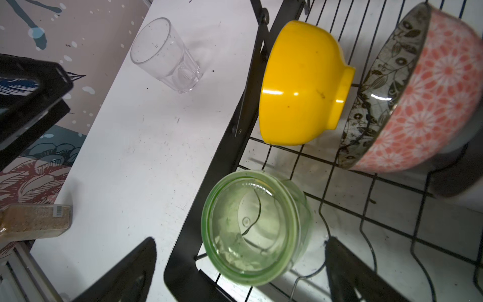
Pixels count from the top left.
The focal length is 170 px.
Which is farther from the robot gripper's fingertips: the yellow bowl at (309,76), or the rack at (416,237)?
the rack

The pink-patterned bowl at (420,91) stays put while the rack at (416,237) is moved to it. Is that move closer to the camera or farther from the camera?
closer

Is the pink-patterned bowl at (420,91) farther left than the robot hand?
no

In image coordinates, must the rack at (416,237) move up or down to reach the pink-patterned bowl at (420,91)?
up

